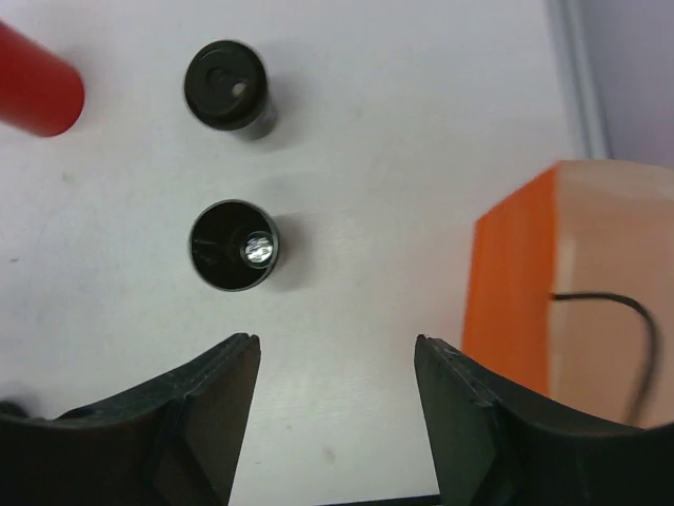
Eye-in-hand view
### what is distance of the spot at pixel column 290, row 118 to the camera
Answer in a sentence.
The z-distance from the camera to the spot at pixel column 290, row 118 is 0.500m.

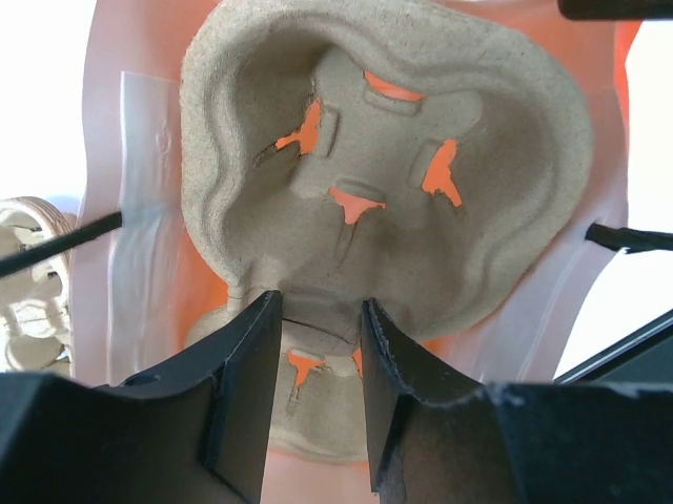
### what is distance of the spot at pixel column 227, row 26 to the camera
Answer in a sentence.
The z-distance from the camera to the spot at pixel column 227, row 26 is 0.097m.

